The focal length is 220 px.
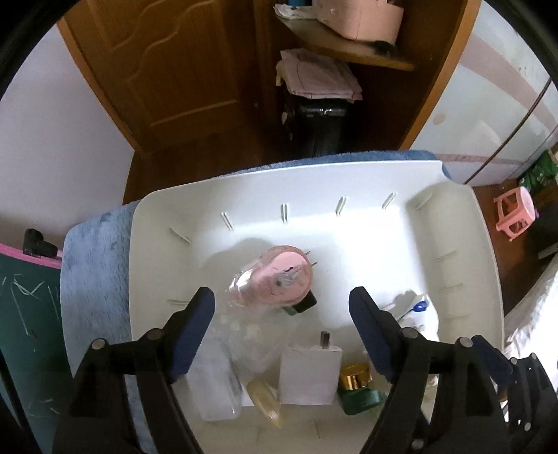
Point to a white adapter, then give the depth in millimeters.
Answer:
(310, 374), 152 millimeters

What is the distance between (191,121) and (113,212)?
1.00 metres

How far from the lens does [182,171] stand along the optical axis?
1.04 meters

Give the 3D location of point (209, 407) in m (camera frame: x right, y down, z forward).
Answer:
(-0.057, 0.140, 0.123)

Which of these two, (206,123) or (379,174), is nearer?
(379,174)

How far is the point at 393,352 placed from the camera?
2.49 inches

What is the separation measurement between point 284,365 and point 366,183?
0.17m

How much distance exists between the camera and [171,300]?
17.5 cm

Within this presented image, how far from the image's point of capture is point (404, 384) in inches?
1.82

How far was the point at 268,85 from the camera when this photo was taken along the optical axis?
2.851ft

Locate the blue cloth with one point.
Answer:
[93,279]

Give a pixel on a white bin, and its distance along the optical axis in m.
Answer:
(453, 223), 0.174 m

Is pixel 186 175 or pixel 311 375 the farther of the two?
pixel 186 175

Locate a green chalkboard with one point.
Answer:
(24, 331)

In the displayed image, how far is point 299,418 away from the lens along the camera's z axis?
15.7 centimetres

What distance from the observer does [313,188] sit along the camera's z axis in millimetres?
179

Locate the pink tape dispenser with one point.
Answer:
(279,283)

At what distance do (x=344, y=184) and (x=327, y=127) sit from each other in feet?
2.31

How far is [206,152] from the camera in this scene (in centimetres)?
107.9

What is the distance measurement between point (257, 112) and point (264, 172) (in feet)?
3.64

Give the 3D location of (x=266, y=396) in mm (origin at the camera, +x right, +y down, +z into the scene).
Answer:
(-10, 129, 135)

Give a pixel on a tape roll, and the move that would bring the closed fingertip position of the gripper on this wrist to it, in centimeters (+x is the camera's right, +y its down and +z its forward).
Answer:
[264, 401], offset (-1.1, 9.7, 0.0)

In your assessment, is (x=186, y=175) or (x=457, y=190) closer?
(x=457, y=190)
